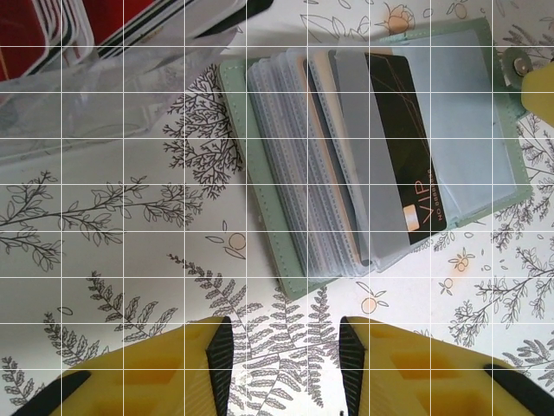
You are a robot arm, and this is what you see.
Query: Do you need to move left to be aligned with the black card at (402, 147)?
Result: No.
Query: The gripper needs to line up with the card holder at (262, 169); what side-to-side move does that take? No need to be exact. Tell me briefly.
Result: For the card holder at (262, 169): 1 centimeter left.
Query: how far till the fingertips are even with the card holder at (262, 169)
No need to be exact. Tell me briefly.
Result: 7 centimeters from the fingertips.
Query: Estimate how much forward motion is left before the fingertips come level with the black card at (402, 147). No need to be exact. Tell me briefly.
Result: Approx. 8 centimeters.
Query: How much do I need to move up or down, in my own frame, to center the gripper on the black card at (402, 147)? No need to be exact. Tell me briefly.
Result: Target offset 3 centimeters up.
